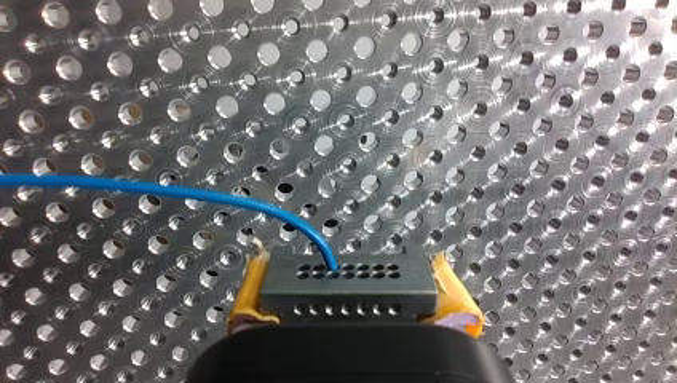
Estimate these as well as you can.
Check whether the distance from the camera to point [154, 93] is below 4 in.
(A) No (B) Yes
A
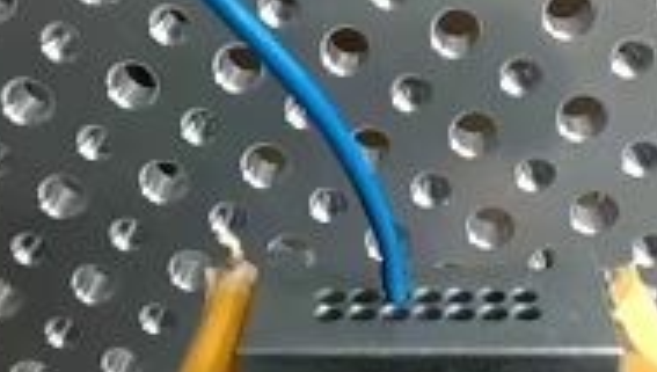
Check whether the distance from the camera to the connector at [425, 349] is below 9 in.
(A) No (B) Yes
B
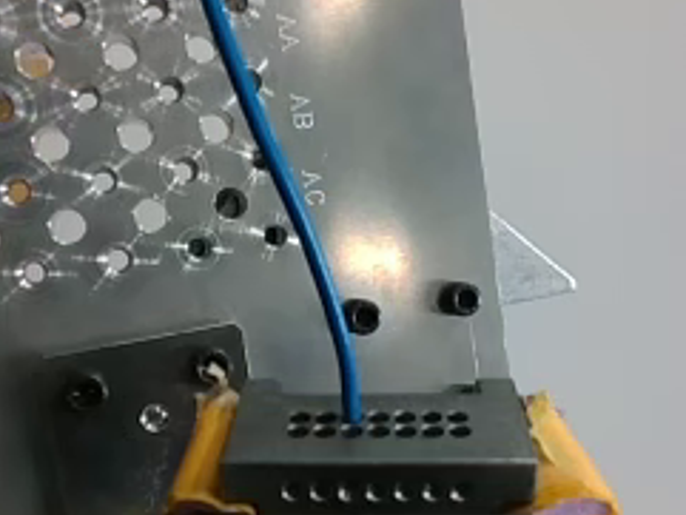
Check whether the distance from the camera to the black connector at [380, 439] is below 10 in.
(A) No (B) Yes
B
